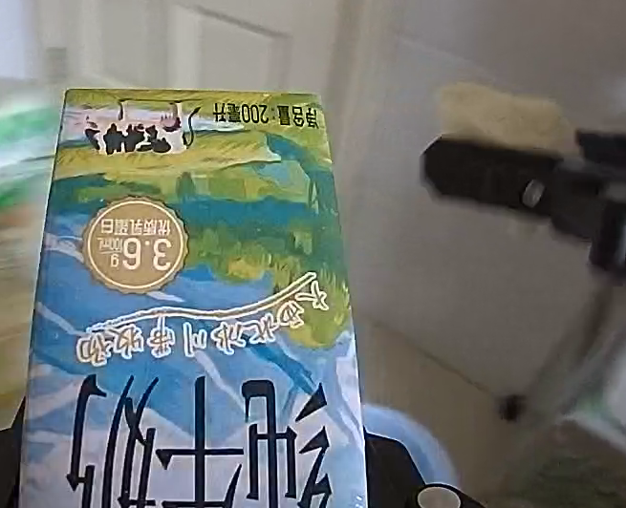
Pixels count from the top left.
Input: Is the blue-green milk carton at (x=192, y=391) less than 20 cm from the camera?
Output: yes
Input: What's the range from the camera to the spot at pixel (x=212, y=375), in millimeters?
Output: 85 mm
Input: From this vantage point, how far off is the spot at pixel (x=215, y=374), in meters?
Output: 0.085 m
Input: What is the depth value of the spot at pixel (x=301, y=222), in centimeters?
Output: 10.0 cm
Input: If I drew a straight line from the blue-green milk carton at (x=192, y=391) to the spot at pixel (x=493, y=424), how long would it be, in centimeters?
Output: 110.5 cm
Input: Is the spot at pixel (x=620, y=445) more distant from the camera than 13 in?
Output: yes
